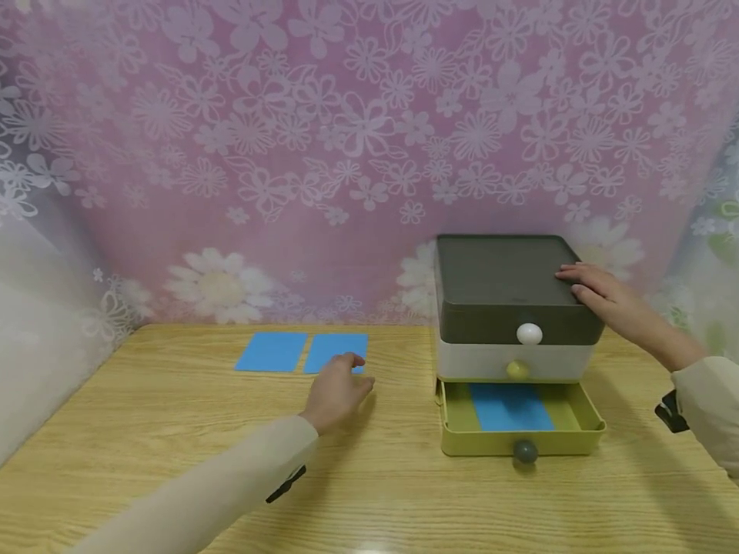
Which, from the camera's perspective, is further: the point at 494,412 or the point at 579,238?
the point at 579,238

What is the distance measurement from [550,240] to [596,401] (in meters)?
0.280

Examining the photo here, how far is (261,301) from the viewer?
2.268 ft

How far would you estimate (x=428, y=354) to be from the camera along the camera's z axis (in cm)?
62.9

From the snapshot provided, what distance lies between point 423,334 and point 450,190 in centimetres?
29.8

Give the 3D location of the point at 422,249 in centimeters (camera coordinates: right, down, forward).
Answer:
(8.8, -4.9, 59.8)

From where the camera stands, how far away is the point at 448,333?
1.479 ft

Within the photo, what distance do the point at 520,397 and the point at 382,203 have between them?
1.236 feet

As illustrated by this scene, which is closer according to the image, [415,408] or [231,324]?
[415,408]

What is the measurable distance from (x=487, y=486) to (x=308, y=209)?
0.471m

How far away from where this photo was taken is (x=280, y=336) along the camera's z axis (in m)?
0.698

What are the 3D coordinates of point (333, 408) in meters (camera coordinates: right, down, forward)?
(-0.040, 0.168, 0.432)

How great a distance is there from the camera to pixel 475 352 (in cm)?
46.8

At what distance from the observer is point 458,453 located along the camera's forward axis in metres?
0.463

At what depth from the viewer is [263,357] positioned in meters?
0.643

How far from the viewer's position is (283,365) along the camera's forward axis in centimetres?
62.8

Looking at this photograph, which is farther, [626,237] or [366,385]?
[626,237]

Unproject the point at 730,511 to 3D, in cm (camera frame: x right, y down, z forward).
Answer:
(40.5, 29.4, 37.8)

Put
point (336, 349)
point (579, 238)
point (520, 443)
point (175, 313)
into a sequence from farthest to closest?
point (175, 313) → point (336, 349) → point (579, 238) → point (520, 443)

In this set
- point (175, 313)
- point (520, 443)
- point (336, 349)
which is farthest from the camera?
point (175, 313)

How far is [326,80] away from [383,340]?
1.490ft

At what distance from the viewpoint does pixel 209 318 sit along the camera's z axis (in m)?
0.730

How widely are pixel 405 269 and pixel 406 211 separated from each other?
0.394 ft
